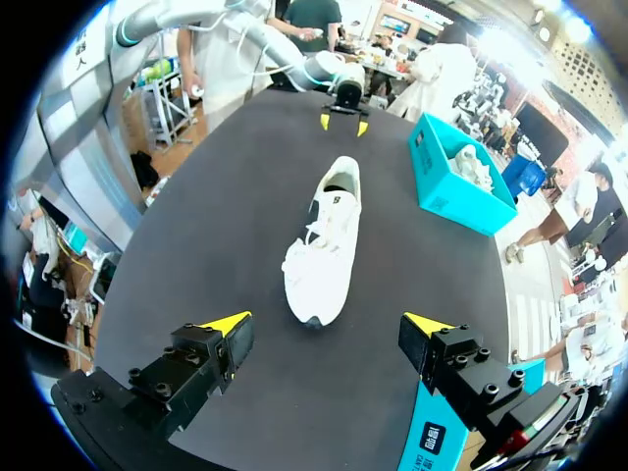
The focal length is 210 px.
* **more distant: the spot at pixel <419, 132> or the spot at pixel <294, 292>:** The spot at pixel <419, 132>
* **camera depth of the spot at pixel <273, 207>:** 41.0 cm
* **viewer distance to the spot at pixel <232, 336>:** 7.9 cm
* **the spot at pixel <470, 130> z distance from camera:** 291.4 cm
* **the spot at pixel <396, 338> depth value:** 32.7 cm
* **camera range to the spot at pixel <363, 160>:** 54.9 cm
